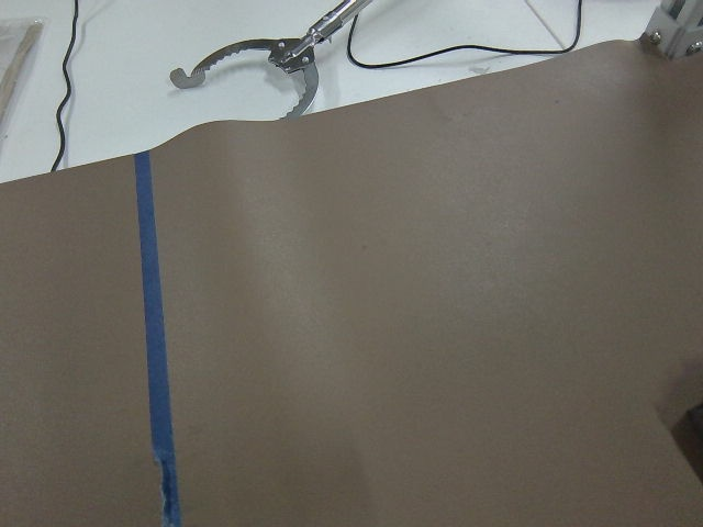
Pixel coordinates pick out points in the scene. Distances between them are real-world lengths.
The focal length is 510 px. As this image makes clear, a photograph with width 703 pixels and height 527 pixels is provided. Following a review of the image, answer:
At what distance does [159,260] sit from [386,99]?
7.39 inches

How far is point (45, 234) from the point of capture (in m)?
0.311

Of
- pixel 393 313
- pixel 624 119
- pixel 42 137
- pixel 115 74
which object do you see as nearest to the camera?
pixel 393 313

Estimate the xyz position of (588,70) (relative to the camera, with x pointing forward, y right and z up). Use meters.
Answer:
(0.363, 0.168, 0.140)

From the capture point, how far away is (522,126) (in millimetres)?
339

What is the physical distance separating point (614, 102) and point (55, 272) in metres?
0.372

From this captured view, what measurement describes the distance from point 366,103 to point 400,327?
17.2 cm

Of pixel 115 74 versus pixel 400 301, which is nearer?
pixel 400 301

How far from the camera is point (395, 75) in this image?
0.534 meters

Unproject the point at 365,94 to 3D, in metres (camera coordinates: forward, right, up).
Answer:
(0.520, 0.013, 0.175)

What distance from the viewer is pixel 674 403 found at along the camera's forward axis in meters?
0.241

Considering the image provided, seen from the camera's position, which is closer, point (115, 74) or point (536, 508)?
point (536, 508)

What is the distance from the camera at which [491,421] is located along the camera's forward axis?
0.241m

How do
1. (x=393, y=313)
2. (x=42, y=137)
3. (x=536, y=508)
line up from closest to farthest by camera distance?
1. (x=536, y=508)
2. (x=393, y=313)
3. (x=42, y=137)

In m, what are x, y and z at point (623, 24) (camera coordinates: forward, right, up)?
(0.560, 0.299, 0.267)

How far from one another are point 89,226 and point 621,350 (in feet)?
1.011

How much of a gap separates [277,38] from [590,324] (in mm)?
467

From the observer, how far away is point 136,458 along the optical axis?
9.43 inches

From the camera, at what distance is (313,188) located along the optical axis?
0.320 meters

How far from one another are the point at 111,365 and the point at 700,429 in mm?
287

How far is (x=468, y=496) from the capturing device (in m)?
0.224

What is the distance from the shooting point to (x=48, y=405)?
0.837ft

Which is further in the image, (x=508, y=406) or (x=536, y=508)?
(x=508, y=406)
